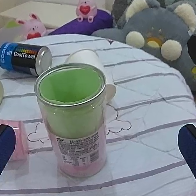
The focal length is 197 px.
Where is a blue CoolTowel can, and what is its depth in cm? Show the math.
Pixel: (25, 59)
Edge pixels: (22, 73), (26, 44)
Apparent span = √((26 − 22)² + (73 − 44)²) = 29 px
True span ≈ 6.0 cm
Depth = focal length × true span ÷ apparent span = 197 × 6.0 ÷ 29 = 40.8 cm
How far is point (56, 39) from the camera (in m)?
0.531
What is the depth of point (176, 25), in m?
0.807
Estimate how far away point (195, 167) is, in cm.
8.0
